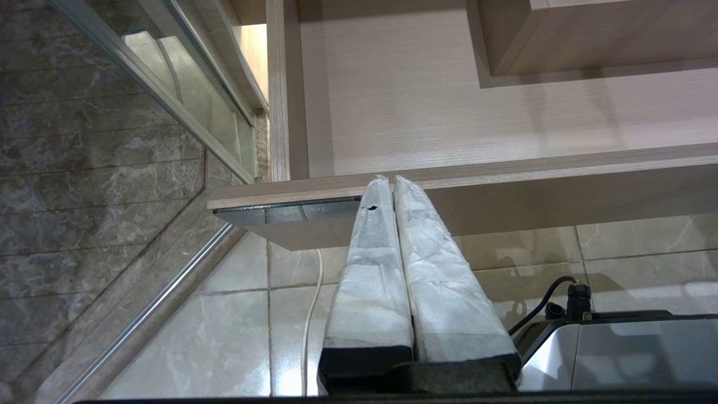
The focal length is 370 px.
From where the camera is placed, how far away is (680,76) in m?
0.470

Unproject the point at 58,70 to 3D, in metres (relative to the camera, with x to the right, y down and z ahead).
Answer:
(-0.616, -0.294, 0.754)

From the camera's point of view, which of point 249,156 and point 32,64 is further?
point 32,64

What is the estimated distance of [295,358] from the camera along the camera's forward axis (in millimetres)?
629

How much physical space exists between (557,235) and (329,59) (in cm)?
50.8

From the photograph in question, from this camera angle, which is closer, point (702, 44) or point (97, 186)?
point (702, 44)

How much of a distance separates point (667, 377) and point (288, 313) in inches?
20.70

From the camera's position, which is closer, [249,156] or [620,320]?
[620,320]

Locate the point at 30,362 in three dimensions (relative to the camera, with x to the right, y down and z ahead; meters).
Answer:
(-0.551, 0.255, 0.623)

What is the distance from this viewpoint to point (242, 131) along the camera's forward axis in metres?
0.645

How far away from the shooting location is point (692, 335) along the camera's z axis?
0.408 m

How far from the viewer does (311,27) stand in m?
0.500

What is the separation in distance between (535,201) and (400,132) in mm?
213

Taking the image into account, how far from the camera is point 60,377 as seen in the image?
1.982 ft

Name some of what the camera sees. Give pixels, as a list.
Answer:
- white cable (313, 303)

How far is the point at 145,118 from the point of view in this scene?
72.4 centimetres

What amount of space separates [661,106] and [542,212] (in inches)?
11.38

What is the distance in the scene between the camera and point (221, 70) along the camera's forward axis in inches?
21.84
